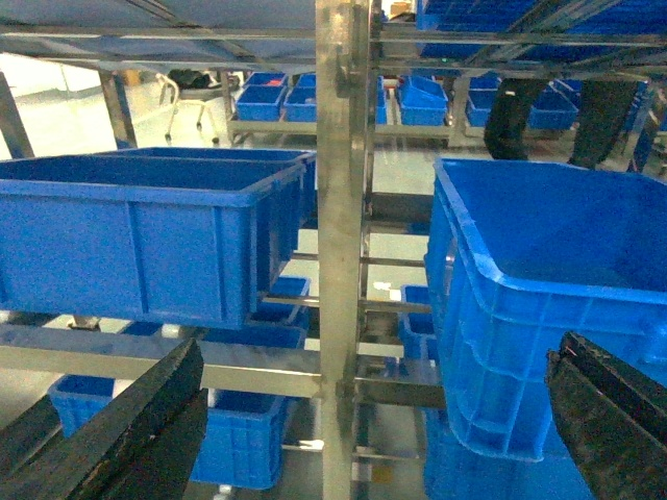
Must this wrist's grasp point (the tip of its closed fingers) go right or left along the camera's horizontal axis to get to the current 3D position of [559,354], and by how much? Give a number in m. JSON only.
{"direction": "right", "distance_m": 0.041}

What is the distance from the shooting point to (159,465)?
83 mm

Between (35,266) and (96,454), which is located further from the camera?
(35,266)

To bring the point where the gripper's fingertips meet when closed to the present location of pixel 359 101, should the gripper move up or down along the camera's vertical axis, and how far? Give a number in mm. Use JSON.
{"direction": "up", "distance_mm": 143}

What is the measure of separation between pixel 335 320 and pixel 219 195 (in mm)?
185

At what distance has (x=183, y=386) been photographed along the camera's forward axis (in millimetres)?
91

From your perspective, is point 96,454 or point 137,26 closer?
point 96,454

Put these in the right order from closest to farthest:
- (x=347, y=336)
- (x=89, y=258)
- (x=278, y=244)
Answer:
(x=347, y=336)
(x=89, y=258)
(x=278, y=244)

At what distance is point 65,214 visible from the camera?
0.492 m

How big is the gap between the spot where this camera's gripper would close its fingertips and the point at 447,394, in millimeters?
321

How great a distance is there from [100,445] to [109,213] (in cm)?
48.1

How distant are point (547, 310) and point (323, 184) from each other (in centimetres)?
19.7

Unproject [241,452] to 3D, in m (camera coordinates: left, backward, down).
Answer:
(0.185, -0.748, 0.346)

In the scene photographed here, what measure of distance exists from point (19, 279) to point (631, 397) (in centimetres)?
65.1

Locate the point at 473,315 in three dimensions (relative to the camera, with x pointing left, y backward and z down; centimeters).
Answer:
(-10.3, -33.8, 4.5)

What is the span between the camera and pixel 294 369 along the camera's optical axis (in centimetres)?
47.3

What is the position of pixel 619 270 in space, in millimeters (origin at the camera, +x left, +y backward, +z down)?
(-447, -685, 19)

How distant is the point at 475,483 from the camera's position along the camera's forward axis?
0.719 metres

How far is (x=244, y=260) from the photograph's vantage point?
501 mm

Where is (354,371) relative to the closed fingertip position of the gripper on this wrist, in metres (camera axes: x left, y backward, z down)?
(-0.002, -0.356, 0.099)

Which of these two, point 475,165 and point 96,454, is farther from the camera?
point 475,165

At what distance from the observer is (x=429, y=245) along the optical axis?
0.668 meters

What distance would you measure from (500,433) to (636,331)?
0.128m

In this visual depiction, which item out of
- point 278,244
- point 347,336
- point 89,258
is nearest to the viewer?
point 347,336

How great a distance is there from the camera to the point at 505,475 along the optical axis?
2.304 feet

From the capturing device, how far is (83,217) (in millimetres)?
490

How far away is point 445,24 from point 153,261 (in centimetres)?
52.9
